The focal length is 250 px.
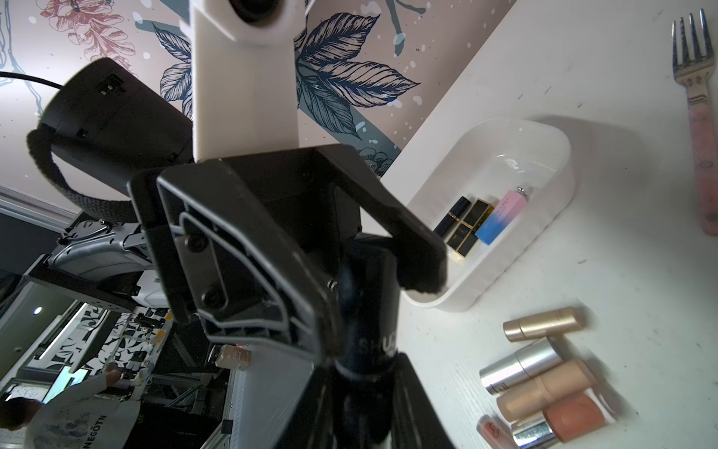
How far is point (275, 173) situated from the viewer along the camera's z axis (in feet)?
0.373

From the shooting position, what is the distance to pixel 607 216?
0.252m

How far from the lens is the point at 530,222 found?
26.3 cm

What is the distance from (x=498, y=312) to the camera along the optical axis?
29.1 cm

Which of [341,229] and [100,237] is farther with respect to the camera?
[100,237]

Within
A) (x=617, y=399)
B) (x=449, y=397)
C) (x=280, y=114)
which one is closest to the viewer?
(x=280, y=114)

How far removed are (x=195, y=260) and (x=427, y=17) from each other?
671 millimetres

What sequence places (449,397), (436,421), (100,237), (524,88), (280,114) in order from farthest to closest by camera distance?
1. (524,88)
2. (449,397)
3. (100,237)
4. (280,114)
5. (436,421)

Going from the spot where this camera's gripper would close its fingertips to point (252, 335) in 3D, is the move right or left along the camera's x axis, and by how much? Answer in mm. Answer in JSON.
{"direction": "left", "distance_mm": 37}

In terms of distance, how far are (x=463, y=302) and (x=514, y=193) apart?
0.142m

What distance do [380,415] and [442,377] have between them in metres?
0.278

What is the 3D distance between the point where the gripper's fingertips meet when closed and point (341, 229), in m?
0.056

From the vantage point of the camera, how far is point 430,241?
7.7 centimetres

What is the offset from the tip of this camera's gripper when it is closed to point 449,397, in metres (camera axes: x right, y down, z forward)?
(0.103, 0.139, 0.197)

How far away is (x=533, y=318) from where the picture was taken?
0.811 ft

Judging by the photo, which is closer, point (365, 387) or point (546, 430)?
point (365, 387)

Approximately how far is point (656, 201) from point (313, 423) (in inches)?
13.14

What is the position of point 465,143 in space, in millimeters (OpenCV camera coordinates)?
(153, -108, 370)

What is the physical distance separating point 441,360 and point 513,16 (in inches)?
24.35

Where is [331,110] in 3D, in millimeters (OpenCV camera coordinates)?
(-69, -247, 597)

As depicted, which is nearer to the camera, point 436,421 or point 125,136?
point 436,421

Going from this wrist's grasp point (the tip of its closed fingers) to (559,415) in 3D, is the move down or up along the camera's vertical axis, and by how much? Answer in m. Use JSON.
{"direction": "down", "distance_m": 0.097}

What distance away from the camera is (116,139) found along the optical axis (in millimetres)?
136

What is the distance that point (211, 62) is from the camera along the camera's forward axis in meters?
0.097

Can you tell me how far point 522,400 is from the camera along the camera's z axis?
22.8 cm

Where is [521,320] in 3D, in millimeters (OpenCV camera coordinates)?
(163, 93, 254)

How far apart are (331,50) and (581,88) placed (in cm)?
45.0
